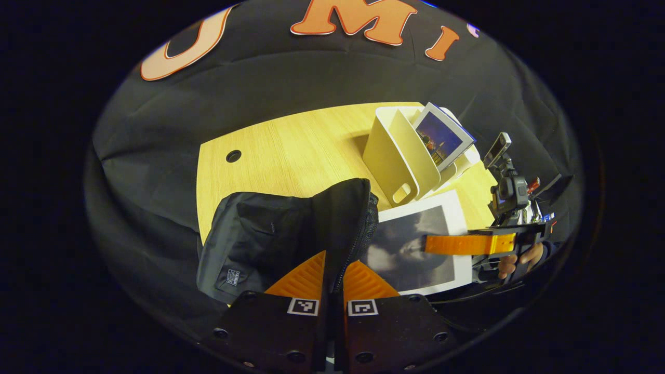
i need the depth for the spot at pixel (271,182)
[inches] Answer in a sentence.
From where the picture was taken, the spot at pixel (271,182) is about 17.6in away.
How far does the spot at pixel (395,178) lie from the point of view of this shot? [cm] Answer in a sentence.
The camera sees the spot at pixel (395,178) at a depth of 37.4cm.
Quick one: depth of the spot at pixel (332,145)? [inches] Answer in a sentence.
The spot at pixel (332,145) sits 20.9in from the camera.
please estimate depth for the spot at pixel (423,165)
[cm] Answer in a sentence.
The spot at pixel (423,165) lies at roughly 35.4cm from the camera.
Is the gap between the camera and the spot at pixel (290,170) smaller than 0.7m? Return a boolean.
True
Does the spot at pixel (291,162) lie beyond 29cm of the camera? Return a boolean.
True
